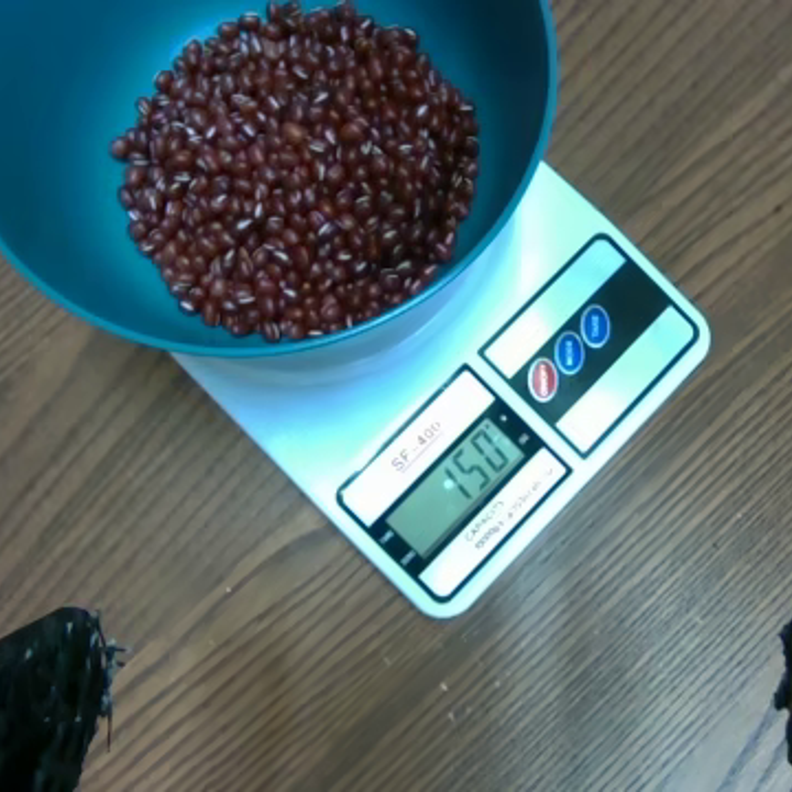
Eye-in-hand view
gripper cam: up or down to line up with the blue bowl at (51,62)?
up
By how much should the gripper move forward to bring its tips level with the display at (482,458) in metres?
0.153 metres
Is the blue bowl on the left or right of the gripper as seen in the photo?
left
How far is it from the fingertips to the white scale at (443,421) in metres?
0.165 metres
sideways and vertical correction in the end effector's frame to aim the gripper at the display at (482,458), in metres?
0.011 metres to the right; 0.062 metres down
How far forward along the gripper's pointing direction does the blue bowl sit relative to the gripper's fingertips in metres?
0.178 metres
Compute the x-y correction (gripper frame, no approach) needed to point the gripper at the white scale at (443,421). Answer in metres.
0.004 metres to the left; 0.049 metres down
